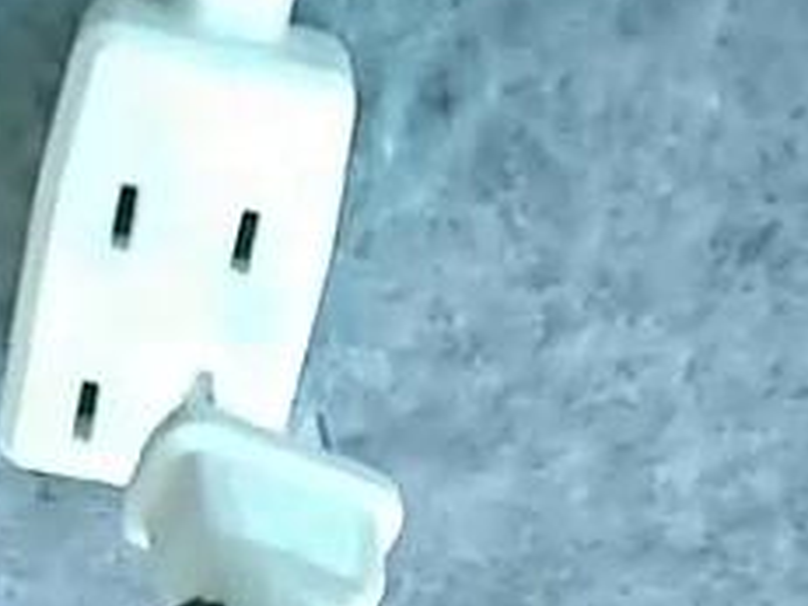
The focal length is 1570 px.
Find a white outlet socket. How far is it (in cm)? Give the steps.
Position in the image: (183, 246)
Opposite edges: (35, 186), (329, 251)
Size in the image = sqrt((329 - 35)**2 + (251 - 186)**2) = 301 px
True size ~ 2.9 cm
Distance = focal length * true size / size in the image = 1570 * 2.9 / 301 = 15.1 cm
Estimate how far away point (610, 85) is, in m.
0.171
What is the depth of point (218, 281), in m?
0.157
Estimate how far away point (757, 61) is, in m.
0.171
